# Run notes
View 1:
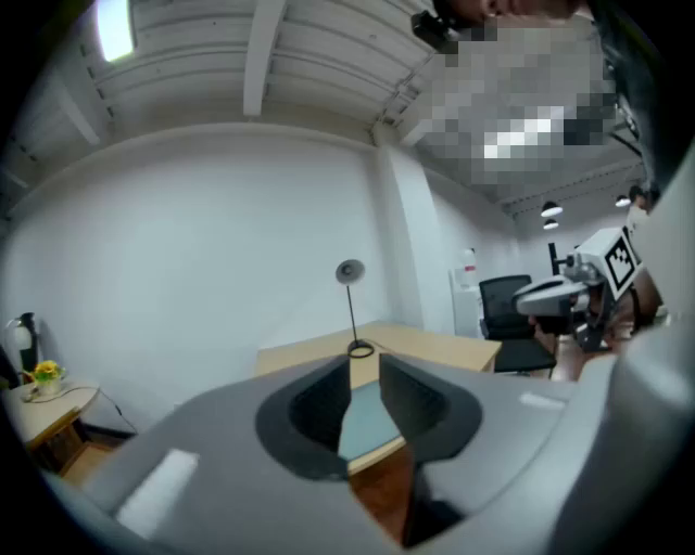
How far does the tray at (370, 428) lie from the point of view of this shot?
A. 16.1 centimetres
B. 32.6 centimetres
B. 32.6 centimetres
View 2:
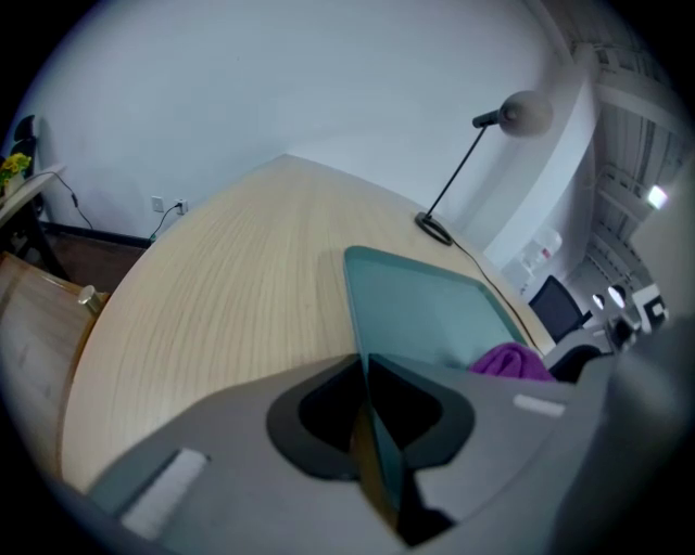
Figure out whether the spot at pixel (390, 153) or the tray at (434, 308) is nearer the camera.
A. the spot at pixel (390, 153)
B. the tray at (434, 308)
B. the tray at (434, 308)
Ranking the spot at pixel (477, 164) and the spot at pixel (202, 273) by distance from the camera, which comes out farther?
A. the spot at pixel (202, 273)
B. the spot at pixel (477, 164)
B. the spot at pixel (477, 164)
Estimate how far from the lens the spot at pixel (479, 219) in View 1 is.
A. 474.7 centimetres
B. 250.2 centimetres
B. 250.2 centimetres
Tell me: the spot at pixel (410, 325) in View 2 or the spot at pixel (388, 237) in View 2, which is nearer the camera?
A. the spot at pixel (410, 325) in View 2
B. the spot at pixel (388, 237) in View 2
A. the spot at pixel (410, 325) in View 2
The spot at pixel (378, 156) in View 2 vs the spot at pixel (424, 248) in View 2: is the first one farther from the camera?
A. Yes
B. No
A. Yes
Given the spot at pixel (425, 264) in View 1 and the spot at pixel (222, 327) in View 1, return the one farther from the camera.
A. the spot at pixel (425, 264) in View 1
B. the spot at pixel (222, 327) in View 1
A. the spot at pixel (425, 264) in View 1
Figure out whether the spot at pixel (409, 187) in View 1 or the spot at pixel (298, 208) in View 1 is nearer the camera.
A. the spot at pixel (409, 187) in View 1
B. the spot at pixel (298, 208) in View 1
B. the spot at pixel (298, 208) in View 1
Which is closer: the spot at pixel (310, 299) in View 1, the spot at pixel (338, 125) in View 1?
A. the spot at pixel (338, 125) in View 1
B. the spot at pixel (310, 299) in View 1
B. the spot at pixel (310, 299) in View 1
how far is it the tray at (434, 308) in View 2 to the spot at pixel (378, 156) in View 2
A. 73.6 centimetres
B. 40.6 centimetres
A. 73.6 centimetres
